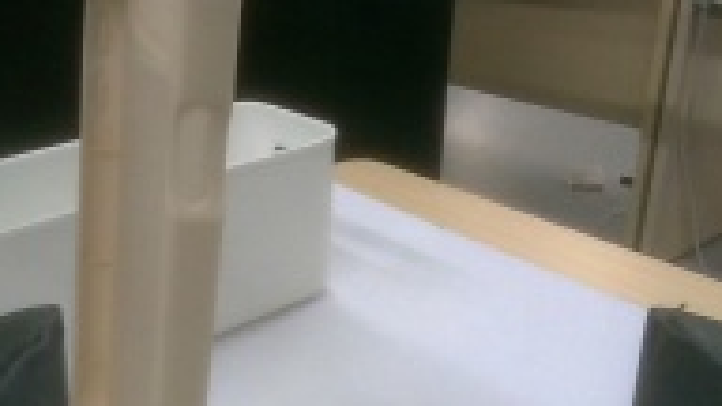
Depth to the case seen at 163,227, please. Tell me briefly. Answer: 16.3 cm, roughly.
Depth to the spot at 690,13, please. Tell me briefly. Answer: 166.6 cm, roughly.
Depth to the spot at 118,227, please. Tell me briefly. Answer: 20.4 cm, roughly.
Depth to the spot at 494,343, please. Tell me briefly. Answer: 42.0 cm, roughly.
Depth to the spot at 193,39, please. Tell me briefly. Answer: 15.8 cm, roughly.
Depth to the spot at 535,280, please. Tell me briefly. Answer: 48.6 cm, roughly.
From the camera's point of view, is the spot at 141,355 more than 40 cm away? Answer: No
